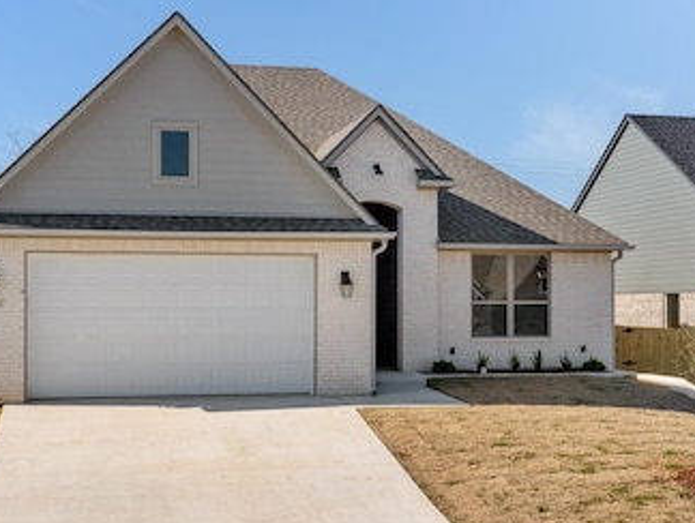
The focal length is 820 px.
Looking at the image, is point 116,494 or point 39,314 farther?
point 39,314

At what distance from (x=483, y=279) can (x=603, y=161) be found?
1199cm

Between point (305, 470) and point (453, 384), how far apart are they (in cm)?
716

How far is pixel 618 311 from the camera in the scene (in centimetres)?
2868

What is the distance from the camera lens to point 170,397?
14.8 m

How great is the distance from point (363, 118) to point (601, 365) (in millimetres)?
8404

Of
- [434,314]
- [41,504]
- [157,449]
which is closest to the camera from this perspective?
[41,504]

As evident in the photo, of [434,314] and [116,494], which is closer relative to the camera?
[116,494]

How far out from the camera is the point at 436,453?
11.5 metres

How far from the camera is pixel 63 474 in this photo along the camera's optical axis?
34.1ft

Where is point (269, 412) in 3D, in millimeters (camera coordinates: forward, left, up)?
(13679, 1323, -2544)

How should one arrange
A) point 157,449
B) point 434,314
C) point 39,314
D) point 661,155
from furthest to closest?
point 661,155, point 434,314, point 39,314, point 157,449

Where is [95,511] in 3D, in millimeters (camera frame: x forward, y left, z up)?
(9227, 2890, -2865)

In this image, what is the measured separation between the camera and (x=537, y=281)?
20414 mm

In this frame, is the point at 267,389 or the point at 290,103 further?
the point at 290,103

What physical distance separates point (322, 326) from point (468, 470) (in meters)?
5.33

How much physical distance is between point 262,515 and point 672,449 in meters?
6.21

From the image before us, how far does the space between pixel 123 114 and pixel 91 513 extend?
8620 mm

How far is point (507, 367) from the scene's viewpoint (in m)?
19.8

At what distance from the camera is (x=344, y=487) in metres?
10.3

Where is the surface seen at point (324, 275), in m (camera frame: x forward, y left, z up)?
(15.59, 0.44, -0.27)

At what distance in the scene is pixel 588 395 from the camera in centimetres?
1666

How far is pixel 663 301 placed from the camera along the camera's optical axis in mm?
26575
